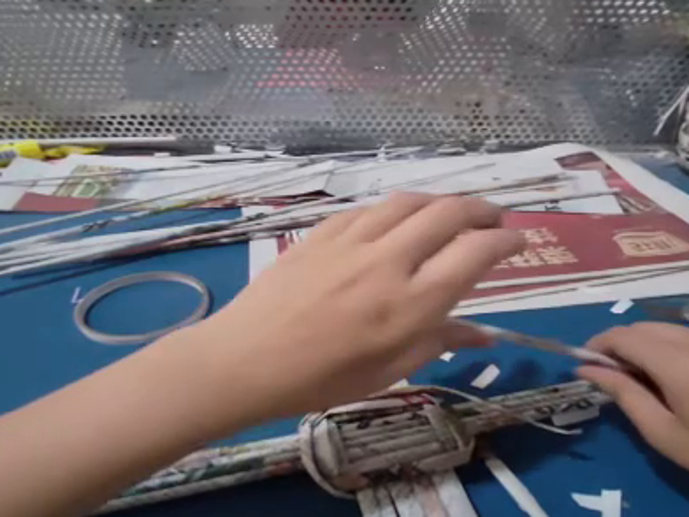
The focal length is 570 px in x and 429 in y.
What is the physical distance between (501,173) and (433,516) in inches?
17.29

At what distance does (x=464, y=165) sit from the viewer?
23.85 inches

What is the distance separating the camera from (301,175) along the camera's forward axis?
0.570 m

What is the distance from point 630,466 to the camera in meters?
0.269

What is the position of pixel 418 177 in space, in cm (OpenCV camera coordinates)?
(7.6, -11.1, 57.9)

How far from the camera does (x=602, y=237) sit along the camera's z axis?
463mm

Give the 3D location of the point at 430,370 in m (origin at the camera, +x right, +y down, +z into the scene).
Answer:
(0.051, 0.087, 0.334)

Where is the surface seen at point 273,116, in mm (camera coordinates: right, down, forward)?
(-90, -243, 735)

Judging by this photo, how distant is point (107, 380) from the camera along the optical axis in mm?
189

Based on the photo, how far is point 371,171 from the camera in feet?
1.904

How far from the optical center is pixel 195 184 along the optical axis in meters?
0.565

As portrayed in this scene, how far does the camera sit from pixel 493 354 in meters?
0.345

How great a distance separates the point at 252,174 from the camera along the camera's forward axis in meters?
0.576
